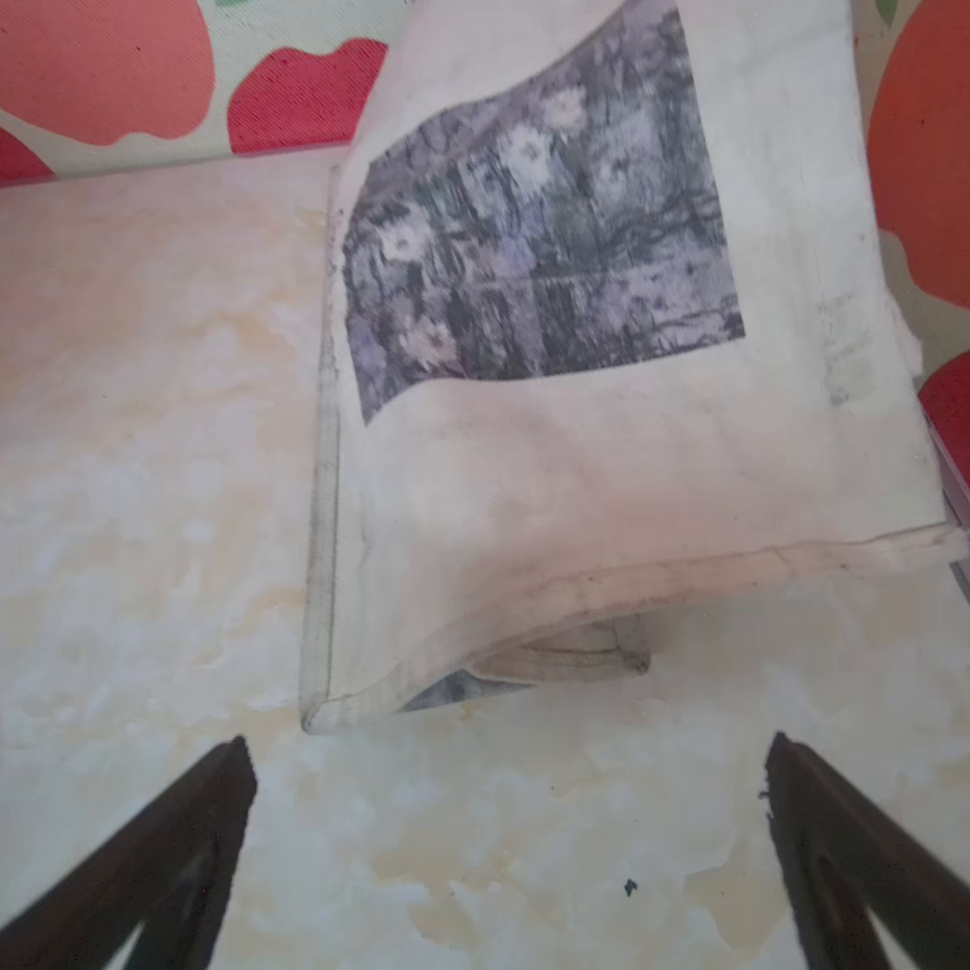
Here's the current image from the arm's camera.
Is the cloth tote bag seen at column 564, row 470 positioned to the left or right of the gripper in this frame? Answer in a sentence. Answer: For alignment with the cloth tote bag seen at column 564, row 470, the direction of travel is right.
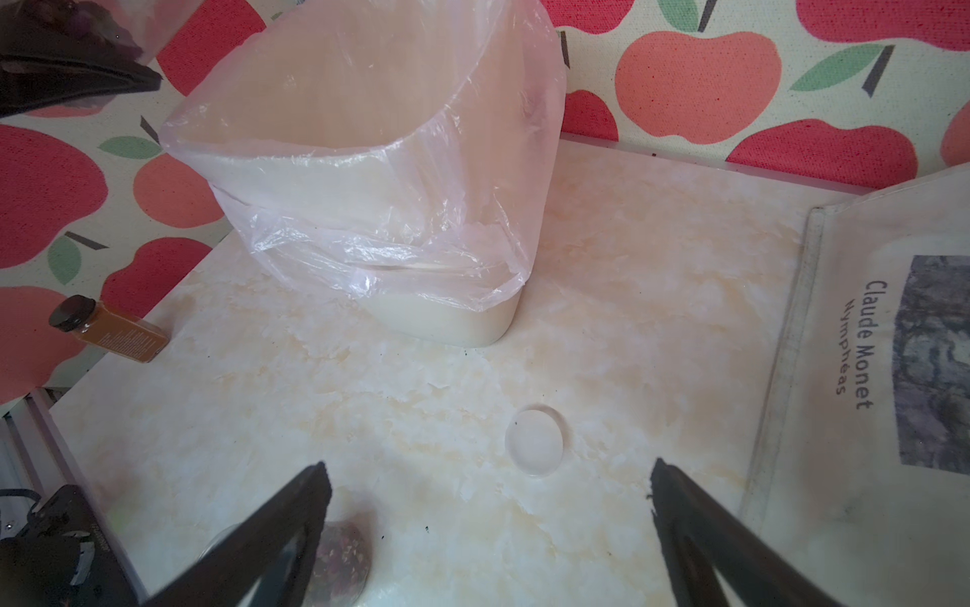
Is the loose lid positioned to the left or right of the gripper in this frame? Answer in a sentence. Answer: For alignment with the loose lid, the direction of travel is right.
